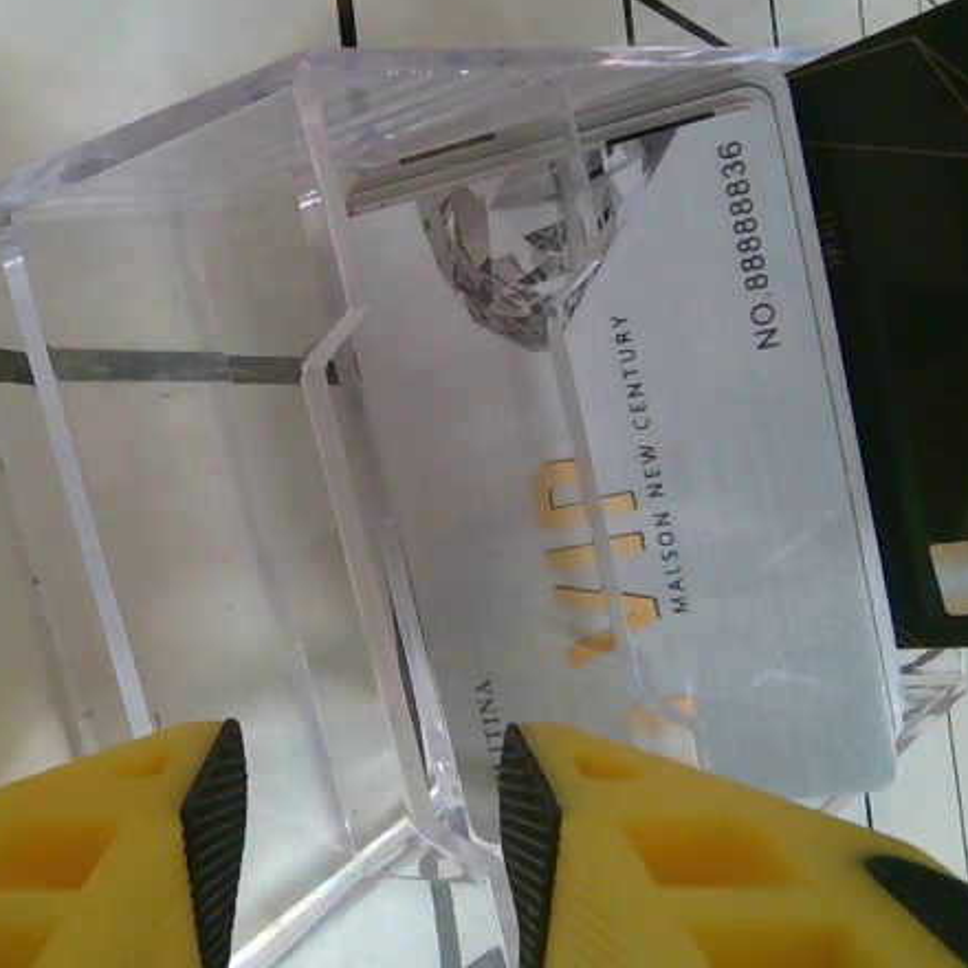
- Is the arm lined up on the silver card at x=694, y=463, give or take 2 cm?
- No.
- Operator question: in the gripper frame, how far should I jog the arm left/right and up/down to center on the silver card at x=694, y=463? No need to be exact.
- Go 4 cm right and 2 cm up.
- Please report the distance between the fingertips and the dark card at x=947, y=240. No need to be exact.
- It's 9 cm.
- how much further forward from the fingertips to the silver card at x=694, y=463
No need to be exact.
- Something like 3 cm.
